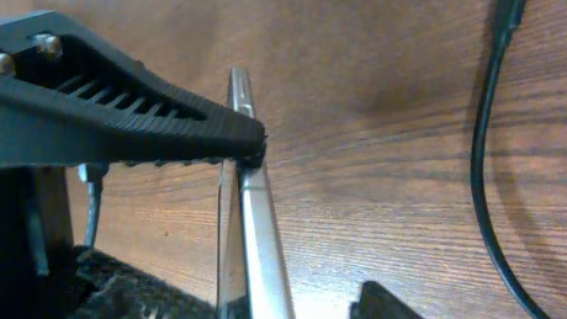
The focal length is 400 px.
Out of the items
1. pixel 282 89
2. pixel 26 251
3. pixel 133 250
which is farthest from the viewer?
pixel 133 250

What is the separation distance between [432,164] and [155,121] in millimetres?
133

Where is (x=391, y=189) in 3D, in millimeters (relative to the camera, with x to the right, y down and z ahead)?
(51, 14, 198)

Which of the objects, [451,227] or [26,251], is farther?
[451,227]

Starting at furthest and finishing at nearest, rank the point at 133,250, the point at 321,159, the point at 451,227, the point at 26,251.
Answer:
the point at 133,250 > the point at 321,159 > the point at 451,227 > the point at 26,251

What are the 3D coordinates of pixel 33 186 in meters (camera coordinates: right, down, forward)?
(-0.085, 0.009, 0.129)

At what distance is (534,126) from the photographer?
156 mm

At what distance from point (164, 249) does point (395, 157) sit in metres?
0.25

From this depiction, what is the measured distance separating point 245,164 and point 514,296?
0.12 m

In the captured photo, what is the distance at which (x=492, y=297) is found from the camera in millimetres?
167

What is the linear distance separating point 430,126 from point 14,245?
17.2 centimetres

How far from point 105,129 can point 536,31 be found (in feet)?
0.51

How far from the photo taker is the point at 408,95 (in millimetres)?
191

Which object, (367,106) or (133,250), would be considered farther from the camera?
(133,250)

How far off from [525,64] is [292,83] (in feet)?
0.40

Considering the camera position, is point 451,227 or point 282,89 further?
point 282,89

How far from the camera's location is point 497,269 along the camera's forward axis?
0.542ft

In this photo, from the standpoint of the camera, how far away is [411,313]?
0.251 feet

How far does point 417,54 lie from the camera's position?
0.19m

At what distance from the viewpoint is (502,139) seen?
163mm

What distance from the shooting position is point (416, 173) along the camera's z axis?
0.620ft

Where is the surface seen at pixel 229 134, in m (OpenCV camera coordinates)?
(-0.013, -0.006, 0.097)

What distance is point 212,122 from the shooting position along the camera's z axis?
0.322 feet
